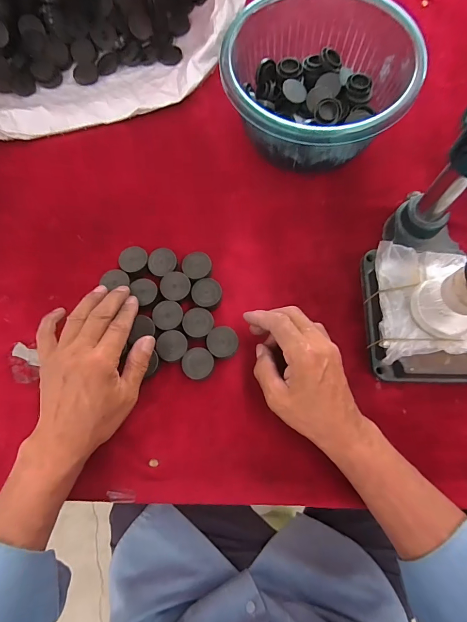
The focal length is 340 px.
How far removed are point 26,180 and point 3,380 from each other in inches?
10.17

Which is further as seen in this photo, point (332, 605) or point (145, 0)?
point (145, 0)

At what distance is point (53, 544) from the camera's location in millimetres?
936

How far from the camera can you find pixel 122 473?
1.085ft

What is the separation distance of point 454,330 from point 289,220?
0.211m

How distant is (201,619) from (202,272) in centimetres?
38.6

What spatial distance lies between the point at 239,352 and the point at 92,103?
38.4 centimetres

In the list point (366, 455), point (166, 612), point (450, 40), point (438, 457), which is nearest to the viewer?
point (366, 455)

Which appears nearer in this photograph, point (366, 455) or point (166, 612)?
point (366, 455)

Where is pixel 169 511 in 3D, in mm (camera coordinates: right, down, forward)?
(-89, 280, 465)

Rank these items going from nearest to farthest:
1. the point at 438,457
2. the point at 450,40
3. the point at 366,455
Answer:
the point at 366,455
the point at 438,457
the point at 450,40

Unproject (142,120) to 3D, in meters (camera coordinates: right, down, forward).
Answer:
(-0.121, -0.253, 0.467)

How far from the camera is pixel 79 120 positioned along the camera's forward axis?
0.456 meters

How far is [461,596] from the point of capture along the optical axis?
0.257 m

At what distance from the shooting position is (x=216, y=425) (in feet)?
1.153

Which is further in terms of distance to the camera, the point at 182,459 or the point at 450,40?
the point at 450,40

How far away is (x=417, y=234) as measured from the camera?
36.8cm

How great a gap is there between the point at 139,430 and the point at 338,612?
34.1 cm

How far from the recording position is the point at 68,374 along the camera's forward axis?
0.299m

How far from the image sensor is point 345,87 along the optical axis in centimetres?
44.7

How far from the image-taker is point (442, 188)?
330 millimetres

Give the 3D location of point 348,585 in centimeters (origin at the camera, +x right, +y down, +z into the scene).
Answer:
(14.7, 35.3, 42.5)

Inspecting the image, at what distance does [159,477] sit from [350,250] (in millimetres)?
321
